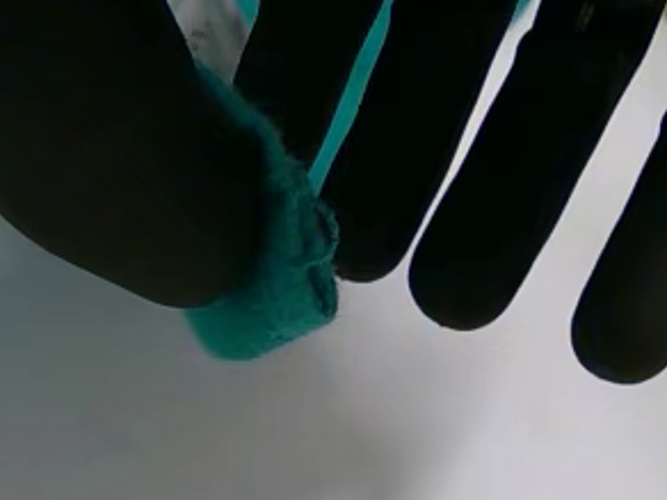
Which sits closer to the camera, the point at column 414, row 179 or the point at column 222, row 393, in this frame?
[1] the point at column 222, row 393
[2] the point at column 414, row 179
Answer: 2
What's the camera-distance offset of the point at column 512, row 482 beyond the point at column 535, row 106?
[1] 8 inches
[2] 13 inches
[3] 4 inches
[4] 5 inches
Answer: 3
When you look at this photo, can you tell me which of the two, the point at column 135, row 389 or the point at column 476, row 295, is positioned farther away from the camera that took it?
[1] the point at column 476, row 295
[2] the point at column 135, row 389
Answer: 2
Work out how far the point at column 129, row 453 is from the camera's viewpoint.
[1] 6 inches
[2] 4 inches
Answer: 1
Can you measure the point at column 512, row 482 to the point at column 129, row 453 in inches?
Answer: 4 inches
